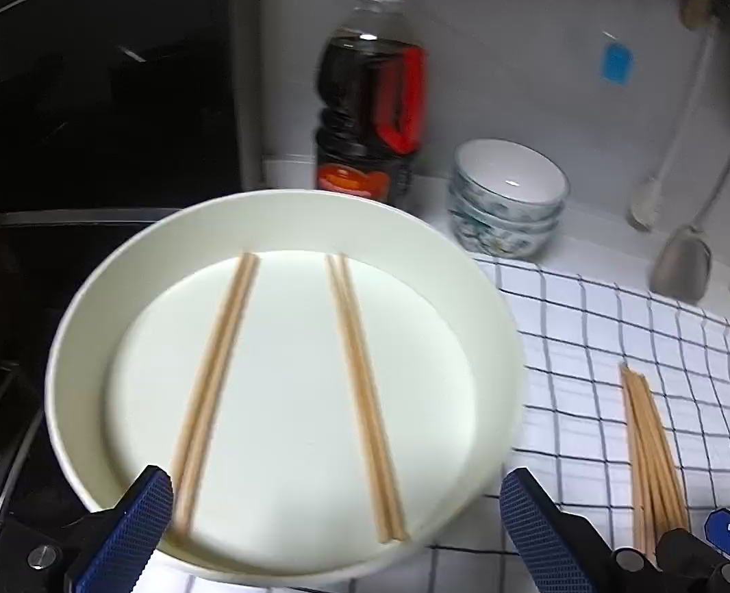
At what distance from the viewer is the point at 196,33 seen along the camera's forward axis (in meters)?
0.30

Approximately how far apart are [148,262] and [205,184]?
0.15 m

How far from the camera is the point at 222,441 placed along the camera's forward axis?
9.39 inches

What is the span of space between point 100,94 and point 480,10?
39.2 centimetres

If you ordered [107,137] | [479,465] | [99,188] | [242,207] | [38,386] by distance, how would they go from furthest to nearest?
1. [99,188]
2. [107,137]
3. [242,207]
4. [38,386]
5. [479,465]

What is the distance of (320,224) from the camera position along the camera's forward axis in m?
0.35

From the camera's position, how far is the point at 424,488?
0.23 meters

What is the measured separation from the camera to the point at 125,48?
0.31 meters

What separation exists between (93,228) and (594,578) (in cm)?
54.0

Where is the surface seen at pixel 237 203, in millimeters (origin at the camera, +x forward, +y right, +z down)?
(330, -103, -79)

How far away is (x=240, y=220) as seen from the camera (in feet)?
1.12

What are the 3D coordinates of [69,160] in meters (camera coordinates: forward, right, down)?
(0.391, -0.342, -0.176)

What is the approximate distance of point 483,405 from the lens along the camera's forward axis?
26.6 centimetres

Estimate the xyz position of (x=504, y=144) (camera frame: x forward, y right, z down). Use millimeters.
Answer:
(421, 151, -168)

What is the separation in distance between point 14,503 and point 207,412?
0.582ft

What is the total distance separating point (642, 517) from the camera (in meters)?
0.24

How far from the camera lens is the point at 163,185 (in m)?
0.42

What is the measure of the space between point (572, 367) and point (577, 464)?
96mm

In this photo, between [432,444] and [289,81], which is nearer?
[432,444]

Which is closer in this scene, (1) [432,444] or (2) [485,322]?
(1) [432,444]

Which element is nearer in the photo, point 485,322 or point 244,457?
point 244,457

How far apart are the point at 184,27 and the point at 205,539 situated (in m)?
0.40

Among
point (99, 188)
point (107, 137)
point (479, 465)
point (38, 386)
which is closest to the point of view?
point (479, 465)
